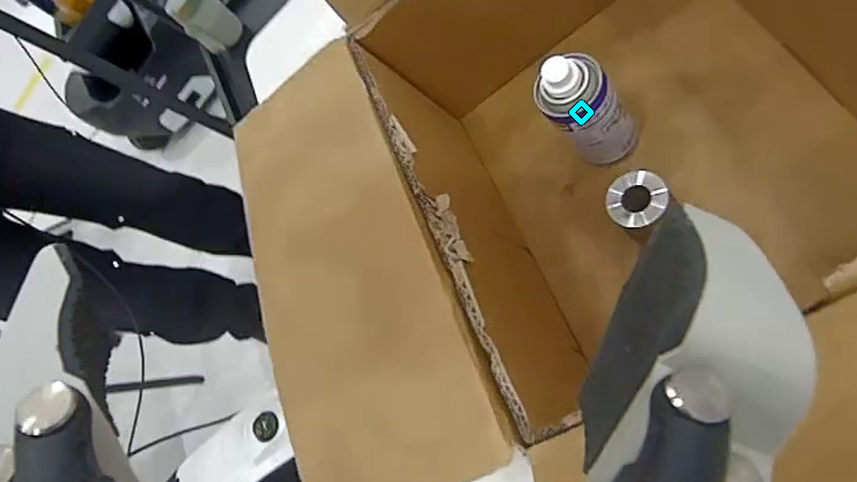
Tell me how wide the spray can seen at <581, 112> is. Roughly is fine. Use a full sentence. A gripper closing on the spray can seen at <581, 112> needs an opening of about 43 millimeters.
